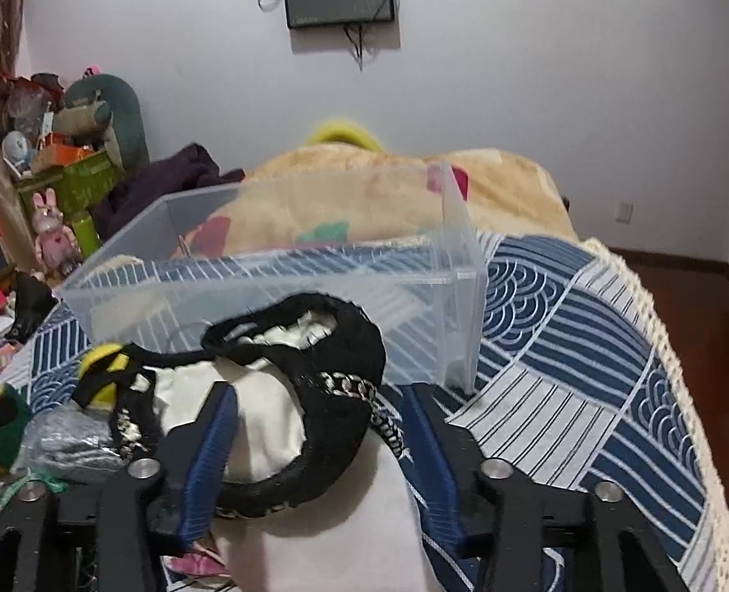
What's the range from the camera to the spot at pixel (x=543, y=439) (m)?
roughly 0.17 meters

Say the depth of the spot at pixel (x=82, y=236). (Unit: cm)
roughly 87 centimeters

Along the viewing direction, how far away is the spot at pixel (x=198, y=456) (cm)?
roughly 8 centimeters

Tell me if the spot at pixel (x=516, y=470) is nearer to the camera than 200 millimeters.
yes

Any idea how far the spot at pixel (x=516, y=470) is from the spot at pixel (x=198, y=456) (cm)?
roughly 7 centimeters

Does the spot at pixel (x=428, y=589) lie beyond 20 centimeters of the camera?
no

